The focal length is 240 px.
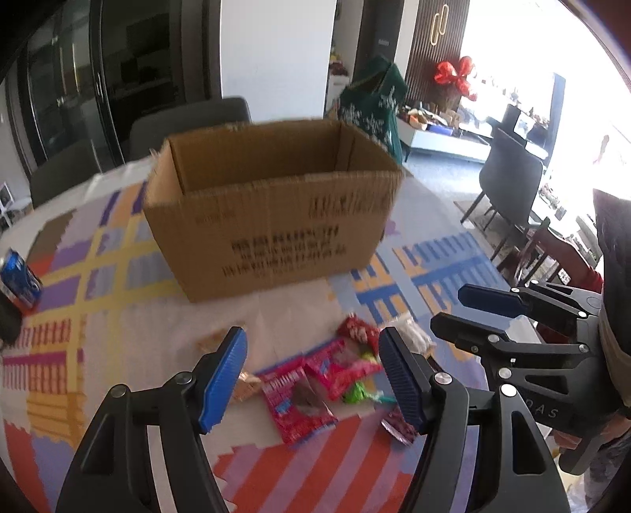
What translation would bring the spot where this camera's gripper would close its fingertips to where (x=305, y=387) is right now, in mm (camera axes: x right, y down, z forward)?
(-6, 74, 73)

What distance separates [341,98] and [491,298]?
0.360 m

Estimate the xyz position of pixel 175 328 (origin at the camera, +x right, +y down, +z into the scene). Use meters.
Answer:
(-0.157, 0.069, 0.240)

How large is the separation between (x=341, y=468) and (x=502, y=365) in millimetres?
177

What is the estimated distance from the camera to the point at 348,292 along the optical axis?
0.291 m

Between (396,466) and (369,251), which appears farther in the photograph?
(369,251)

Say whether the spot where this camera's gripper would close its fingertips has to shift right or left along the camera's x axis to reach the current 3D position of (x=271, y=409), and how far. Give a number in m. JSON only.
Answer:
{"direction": "left", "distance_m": 0.037}

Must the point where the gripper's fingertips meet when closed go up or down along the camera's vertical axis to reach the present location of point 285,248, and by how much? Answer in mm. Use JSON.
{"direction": "up", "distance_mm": 54}

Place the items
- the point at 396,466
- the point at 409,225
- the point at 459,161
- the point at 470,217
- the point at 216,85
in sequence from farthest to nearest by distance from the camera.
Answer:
1. the point at 459,161
2. the point at 470,217
3. the point at 216,85
4. the point at 409,225
5. the point at 396,466

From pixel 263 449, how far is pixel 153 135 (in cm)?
73.7

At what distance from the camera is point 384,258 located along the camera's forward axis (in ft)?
1.081

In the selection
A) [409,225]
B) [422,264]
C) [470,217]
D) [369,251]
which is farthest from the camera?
[470,217]

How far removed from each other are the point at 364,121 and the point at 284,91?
3.511ft

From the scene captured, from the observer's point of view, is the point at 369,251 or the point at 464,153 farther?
the point at 464,153

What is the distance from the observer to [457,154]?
2147 mm

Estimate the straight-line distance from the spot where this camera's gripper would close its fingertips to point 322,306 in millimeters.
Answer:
147

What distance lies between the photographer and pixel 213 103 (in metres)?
0.517

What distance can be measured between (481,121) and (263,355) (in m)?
3.738

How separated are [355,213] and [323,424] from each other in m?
0.195

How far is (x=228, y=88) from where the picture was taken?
0.958m

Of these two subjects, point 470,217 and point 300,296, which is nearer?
point 300,296

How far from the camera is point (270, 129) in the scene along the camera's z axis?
0.258m

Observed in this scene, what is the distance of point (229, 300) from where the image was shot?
27.0 centimetres

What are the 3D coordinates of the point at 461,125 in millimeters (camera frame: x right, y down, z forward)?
(1710, -1642, 2044)

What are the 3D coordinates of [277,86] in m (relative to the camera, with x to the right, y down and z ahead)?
(-0.190, -0.994, 1.041)

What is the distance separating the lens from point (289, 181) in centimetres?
17.0

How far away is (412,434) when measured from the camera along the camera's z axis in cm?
18.3
